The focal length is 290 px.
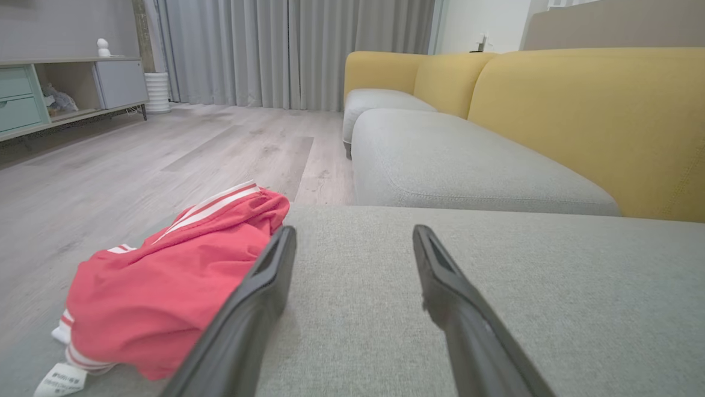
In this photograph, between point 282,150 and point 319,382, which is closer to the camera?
point 319,382

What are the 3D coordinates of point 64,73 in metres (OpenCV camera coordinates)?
(-1.995, -0.868, 1.977)

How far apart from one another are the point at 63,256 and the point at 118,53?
2549 mm

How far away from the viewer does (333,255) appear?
0.316 m

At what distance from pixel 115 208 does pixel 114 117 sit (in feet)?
6.694

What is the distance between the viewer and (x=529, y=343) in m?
0.219

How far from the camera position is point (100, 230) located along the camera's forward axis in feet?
3.344

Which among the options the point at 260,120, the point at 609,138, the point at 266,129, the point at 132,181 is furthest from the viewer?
the point at 260,120

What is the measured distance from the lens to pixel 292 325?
0.226 meters

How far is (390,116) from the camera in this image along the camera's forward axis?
1.308 meters

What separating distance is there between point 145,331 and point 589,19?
1.767 meters

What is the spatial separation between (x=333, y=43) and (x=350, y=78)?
77.4 cm

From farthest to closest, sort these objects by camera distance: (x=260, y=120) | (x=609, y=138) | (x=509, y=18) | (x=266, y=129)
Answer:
1. (x=260, y=120)
2. (x=266, y=129)
3. (x=509, y=18)
4. (x=609, y=138)

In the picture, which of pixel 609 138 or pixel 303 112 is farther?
pixel 303 112

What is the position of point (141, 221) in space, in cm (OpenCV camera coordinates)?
(-80.1, 8.6, 109.3)

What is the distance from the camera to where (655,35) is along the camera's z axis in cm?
93.2

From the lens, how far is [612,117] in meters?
0.751

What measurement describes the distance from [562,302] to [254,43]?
386.2cm

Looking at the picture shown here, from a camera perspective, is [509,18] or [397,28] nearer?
[509,18]

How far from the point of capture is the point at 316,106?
3.699 m

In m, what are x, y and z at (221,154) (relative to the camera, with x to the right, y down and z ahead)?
(-0.828, -0.278, 1.868)

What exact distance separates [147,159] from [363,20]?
9.050ft

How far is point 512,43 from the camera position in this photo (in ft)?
5.826
